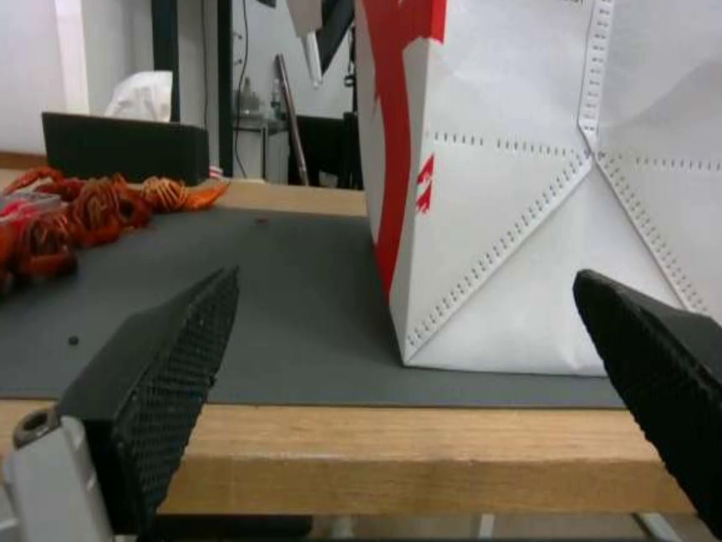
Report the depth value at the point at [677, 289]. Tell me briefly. Around 22.6 cm.
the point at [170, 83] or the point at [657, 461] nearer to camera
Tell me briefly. It's the point at [657, 461].
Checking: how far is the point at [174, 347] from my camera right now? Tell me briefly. It's about 8.4 cm away.
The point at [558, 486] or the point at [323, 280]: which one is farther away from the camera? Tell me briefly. Looks like the point at [323, 280].
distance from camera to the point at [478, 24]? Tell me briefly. Around 19.5 cm.
